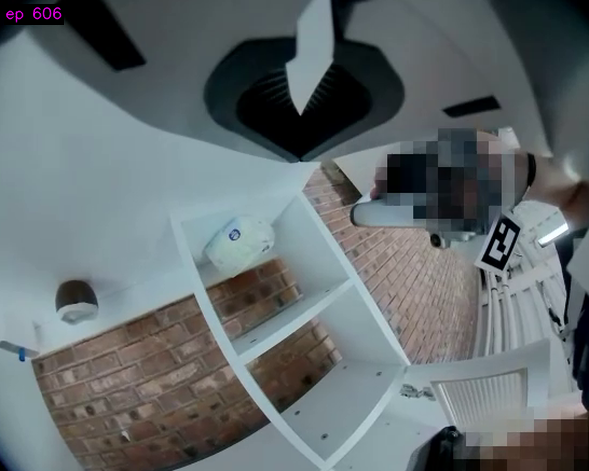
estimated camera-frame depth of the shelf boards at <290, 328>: 24 centimeters
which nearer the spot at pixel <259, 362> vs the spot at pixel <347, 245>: the spot at pixel <259, 362>
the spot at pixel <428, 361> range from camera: 65 centimeters
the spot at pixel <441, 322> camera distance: 85 centimeters
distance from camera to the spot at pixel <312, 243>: 41 centimeters
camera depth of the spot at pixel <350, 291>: 34 centimeters
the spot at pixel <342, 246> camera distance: 82 centimeters
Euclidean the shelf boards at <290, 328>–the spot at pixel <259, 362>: 34 centimeters
